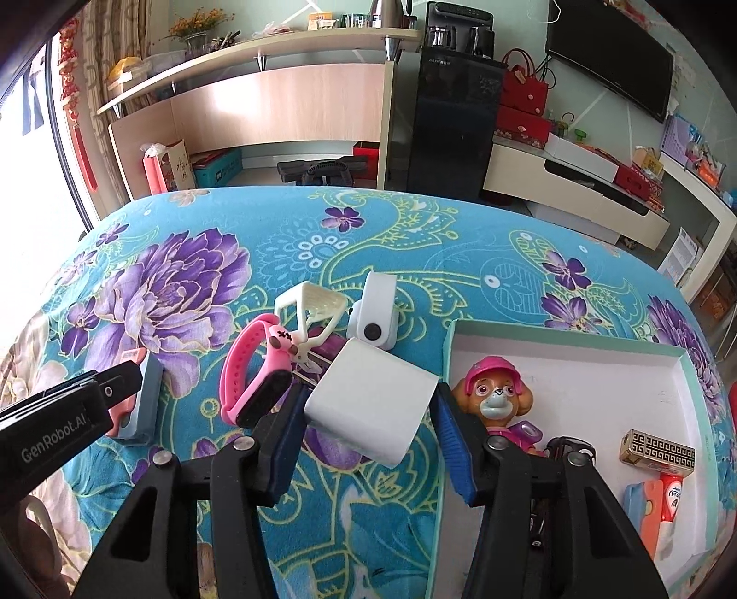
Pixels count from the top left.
Operator: Is the separation between the surface at column 213, row 338 and the camera under 0.44 m? Return a boolean.
Robot: true
Operator: Find the depth of the surface at column 544, row 268. Measure in m.
Robot: Approximately 0.248 m.
Operator: So how far away from us is the surface at column 557, row 478 in this picture, in m?
Robot: Looks like 0.059 m.
Operator: The surface at column 213, row 338 is how far from the surface at column 543, row 386, in m?
Robot: About 0.243 m.
Operator: Need depth of the surface at column 580, row 148 from the camera. Measure in m.
Robot: Approximately 0.851 m.
Operator: What's the length of the vector from the surface at column 345, row 182 to the surface at column 557, row 478, in m?
Robot: They're about 1.117 m apart.
